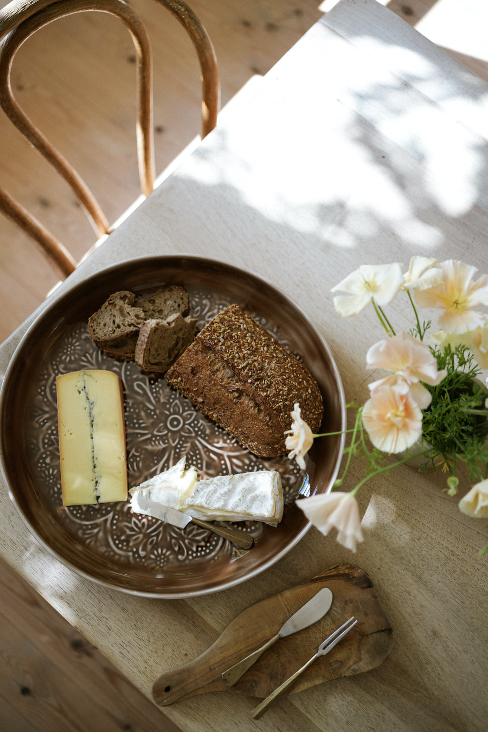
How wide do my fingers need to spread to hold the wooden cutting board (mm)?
97 mm
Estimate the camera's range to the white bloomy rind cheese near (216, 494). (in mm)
657 mm
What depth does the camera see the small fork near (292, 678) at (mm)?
620 mm
